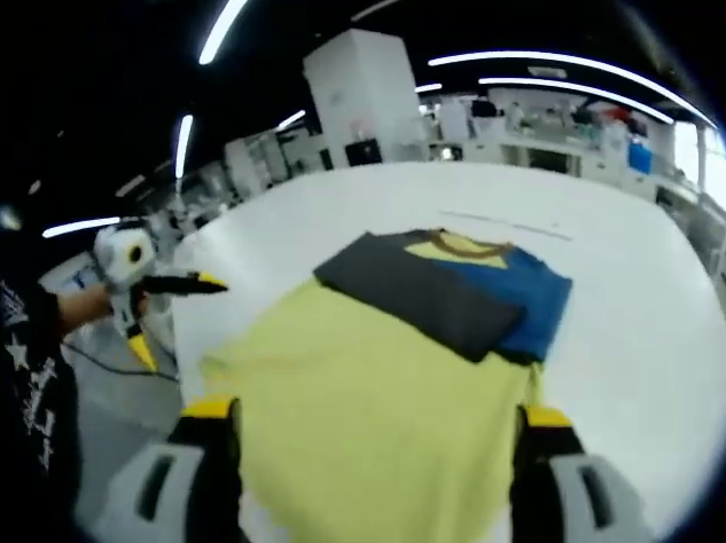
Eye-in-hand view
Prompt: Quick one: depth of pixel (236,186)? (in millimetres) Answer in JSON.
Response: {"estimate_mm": 4978}

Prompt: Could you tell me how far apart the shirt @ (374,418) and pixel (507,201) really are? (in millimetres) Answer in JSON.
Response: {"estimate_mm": 543}

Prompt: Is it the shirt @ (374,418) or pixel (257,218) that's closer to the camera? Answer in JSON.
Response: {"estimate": "shirt @ (374,418)"}

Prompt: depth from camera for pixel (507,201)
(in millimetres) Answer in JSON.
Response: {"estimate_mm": 483}

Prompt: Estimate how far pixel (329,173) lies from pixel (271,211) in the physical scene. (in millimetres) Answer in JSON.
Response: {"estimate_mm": 686}

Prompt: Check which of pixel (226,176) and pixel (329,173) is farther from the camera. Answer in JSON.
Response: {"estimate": "pixel (226,176)"}

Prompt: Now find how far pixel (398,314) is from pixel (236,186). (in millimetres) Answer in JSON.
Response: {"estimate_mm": 6023}

